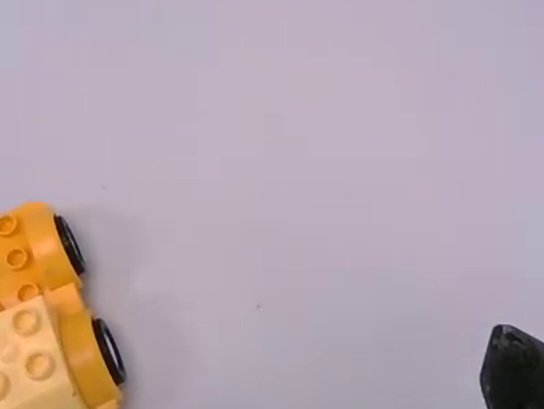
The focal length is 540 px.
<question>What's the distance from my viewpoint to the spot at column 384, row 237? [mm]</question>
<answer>around 253 mm</answer>
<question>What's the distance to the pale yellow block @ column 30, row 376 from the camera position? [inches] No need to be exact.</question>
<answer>around 7 in</answer>
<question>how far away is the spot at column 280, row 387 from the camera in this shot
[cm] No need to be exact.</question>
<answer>around 22 cm</answer>
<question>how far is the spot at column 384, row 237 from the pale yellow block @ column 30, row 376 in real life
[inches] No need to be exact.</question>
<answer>around 6 in</answer>
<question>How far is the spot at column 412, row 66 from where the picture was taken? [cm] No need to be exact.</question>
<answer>around 29 cm</answer>
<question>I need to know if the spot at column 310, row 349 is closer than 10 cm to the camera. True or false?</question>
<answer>false</answer>
